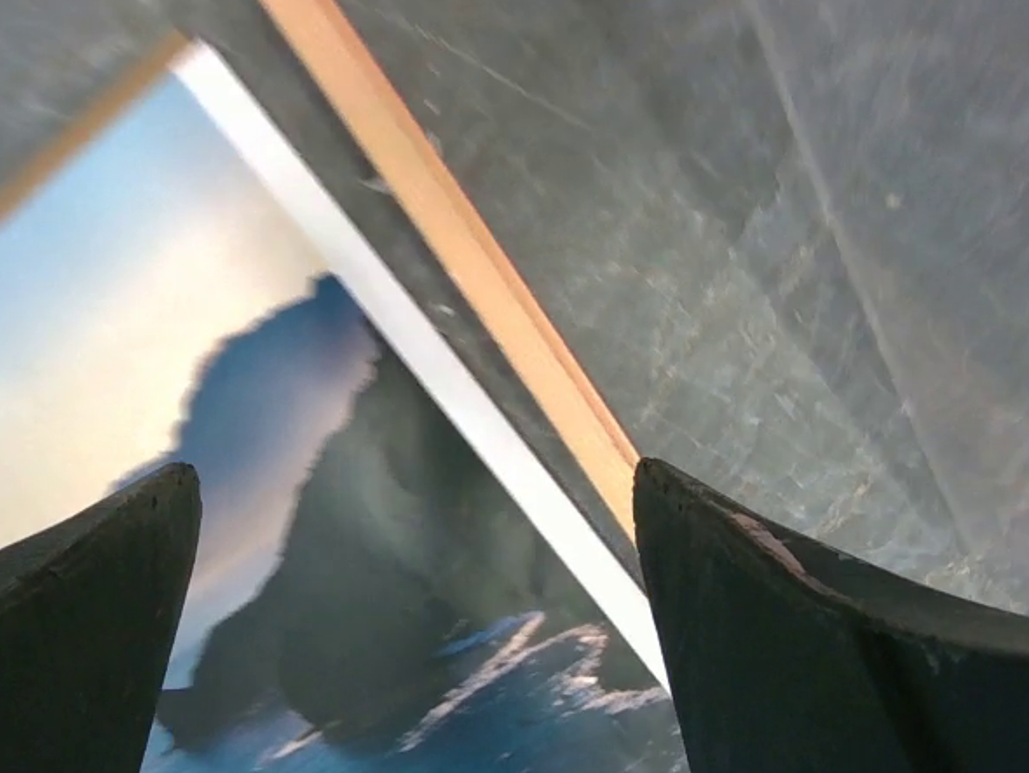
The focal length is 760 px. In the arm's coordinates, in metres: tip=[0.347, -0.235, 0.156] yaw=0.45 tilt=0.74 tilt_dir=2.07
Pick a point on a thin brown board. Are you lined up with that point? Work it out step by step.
Thin brown board: pixel (422, 203)
Spot straight below the gripper: (435, 378)
Gap right in the image ≈ -0.004 m
Gap up in the image ≈ 0.065 m
Image right, in the arm's axes = (cos(yaw), sin(yaw)) = (cos(0.45), sin(0.45)) = (0.900, 0.435)
Image up, in the arm's axes = (-sin(yaw), cos(yaw)) = (-0.435, 0.900)
Move = gap right * image right + gap up * image up = -0.004 * (0.900, 0.435) + 0.065 * (-0.435, 0.900) = (-0.032, 0.057) m
Target = tip + move = (0.347, -0.235) + (-0.032, 0.057) = (0.315, -0.178) m
Length of the move = sqrt((-0.032)^2 + 0.057^2) = 0.065 m
Lined up (within 0.02 m)? 0.065 >= 0.02, so no
